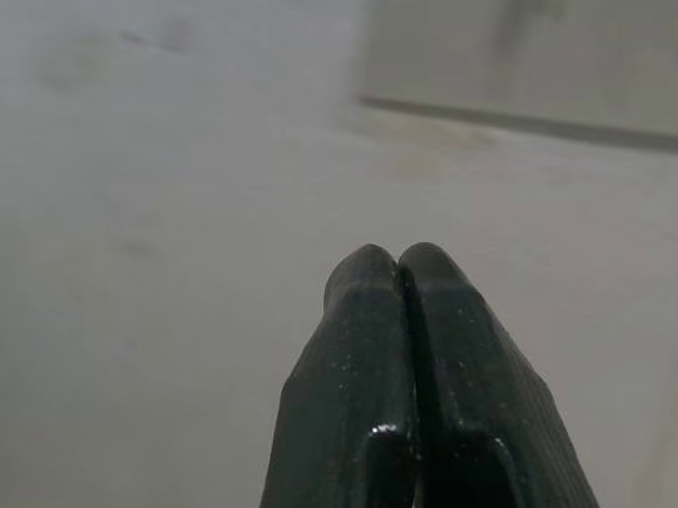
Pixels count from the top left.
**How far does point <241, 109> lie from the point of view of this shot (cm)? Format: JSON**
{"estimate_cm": 35.6}

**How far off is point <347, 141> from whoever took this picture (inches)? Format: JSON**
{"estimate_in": 13.4}

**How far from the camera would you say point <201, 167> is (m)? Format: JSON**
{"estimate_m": 0.385}

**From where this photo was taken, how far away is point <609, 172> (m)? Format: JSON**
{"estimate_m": 0.300}

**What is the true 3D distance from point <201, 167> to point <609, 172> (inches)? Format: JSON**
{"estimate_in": 11.2}

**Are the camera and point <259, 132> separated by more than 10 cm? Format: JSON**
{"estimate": true}

